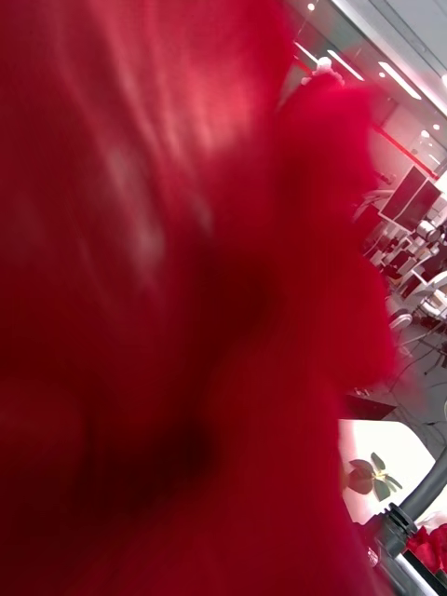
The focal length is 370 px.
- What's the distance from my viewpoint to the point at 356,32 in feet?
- ~13.4 ft
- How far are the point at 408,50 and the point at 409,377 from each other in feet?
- ~11.9 ft
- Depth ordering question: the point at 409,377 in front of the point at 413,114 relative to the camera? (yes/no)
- yes
